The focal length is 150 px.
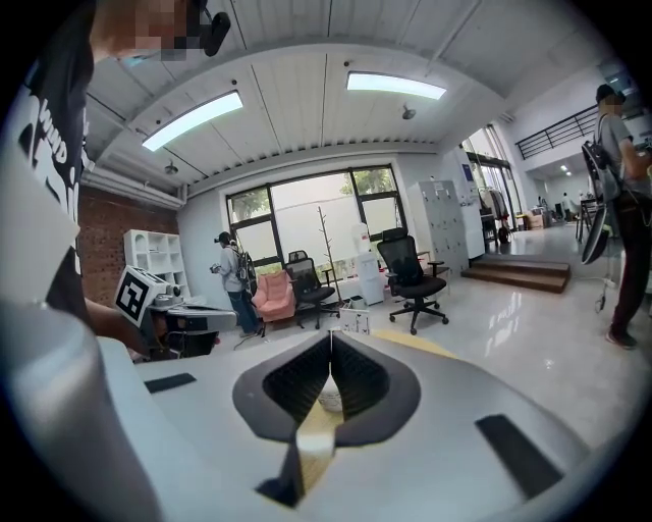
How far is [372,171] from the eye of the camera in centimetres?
302.8

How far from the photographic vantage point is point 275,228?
2.86 m

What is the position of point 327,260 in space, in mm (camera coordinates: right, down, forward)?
(-77, 77, 2976)

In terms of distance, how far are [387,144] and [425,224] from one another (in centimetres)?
179.0

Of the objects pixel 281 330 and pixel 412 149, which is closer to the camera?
pixel 281 330

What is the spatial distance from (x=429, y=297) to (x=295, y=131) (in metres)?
3.17

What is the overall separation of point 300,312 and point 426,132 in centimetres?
421.5

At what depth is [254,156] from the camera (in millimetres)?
2277

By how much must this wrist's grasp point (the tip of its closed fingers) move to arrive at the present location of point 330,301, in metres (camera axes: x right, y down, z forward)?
(-0.009, 0.733, 2.527)

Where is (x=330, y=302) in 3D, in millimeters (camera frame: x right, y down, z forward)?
(-16, 805, 2633)

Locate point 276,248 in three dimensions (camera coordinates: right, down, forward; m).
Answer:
(-1.064, -0.161, 2.876)

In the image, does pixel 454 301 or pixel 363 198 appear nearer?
pixel 454 301

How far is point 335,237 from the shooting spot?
9.807ft

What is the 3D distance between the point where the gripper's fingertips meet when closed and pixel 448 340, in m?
1.66

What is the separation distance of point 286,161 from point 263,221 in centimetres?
122.9

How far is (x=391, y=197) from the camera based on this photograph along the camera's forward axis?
3052 mm

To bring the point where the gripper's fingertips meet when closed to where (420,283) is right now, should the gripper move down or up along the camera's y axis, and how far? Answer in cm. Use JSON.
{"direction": "down", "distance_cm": 25.4}

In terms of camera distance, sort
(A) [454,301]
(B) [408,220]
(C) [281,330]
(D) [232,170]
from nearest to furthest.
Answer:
(A) [454,301] → (C) [281,330] → (D) [232,170] → (B) [408,220]

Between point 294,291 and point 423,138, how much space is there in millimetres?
3920

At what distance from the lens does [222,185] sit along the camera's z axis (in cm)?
248.1

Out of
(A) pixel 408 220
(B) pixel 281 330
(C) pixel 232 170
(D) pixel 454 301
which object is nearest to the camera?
(D) pixel 454 301

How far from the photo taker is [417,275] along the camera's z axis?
1784 millimetres

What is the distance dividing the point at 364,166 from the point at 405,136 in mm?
1074

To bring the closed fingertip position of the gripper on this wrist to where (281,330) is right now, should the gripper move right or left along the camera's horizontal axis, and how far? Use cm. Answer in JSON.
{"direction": "left", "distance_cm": 74.4}

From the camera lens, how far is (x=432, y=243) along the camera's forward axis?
92.11 inches

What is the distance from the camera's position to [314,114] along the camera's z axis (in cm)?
168.5
